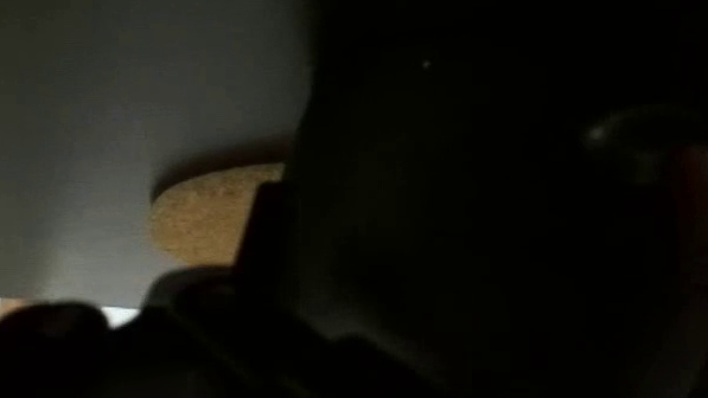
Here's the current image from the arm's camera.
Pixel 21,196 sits 33 cm from the camera.
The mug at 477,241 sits 16 cm from the camera.
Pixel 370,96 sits 18 cm from the camera.
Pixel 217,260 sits 37 cm from the camera.
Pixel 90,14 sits 18 cm from the camera.
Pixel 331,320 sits 17 cm from the camera.
